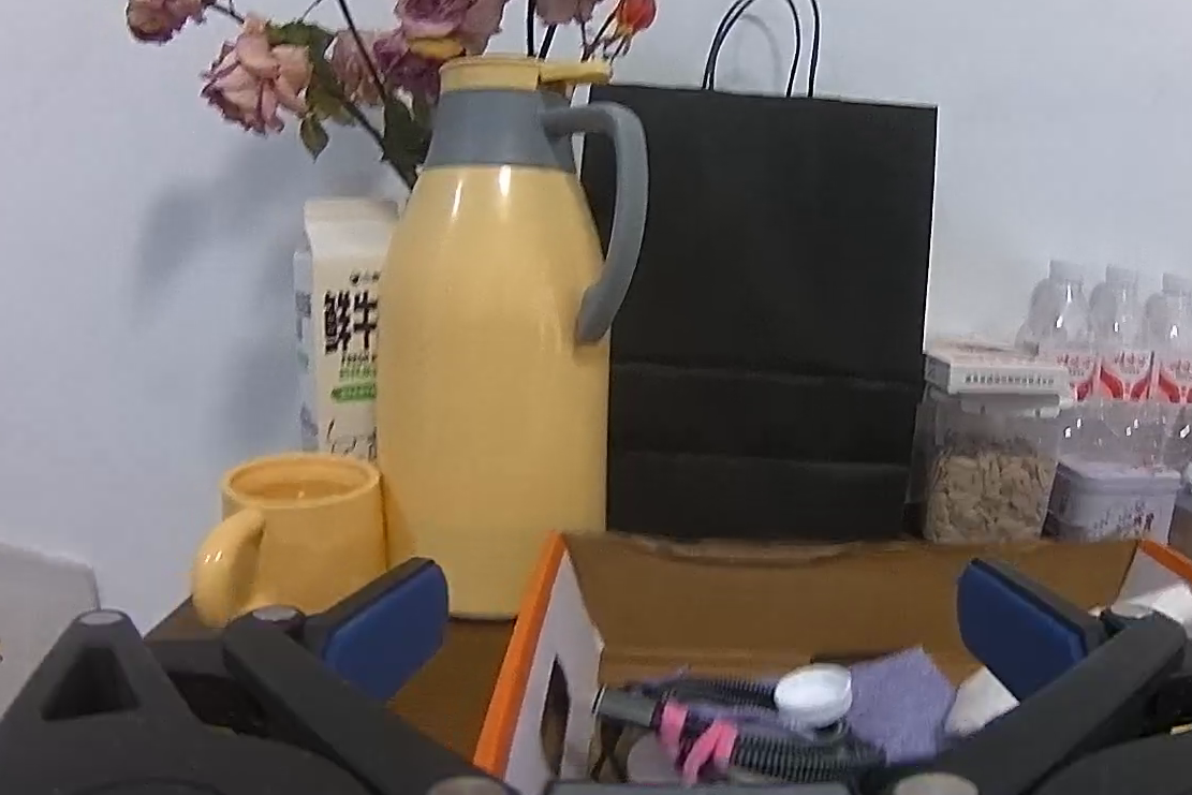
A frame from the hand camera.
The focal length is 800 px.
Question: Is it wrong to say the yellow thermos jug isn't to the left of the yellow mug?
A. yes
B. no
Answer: B

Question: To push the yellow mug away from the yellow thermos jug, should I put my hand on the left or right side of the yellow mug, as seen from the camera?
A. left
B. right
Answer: B

